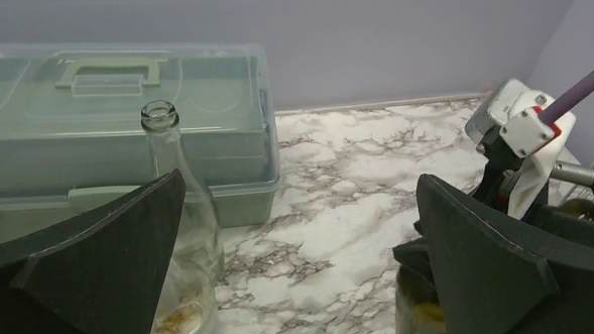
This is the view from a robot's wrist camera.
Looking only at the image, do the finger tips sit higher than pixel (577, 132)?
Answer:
no
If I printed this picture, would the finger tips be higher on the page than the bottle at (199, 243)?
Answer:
yes
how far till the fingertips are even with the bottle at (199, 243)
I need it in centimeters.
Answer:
11.8 cm
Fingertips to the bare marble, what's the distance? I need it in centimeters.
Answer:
44.5 cm
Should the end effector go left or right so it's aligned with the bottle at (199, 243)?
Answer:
left
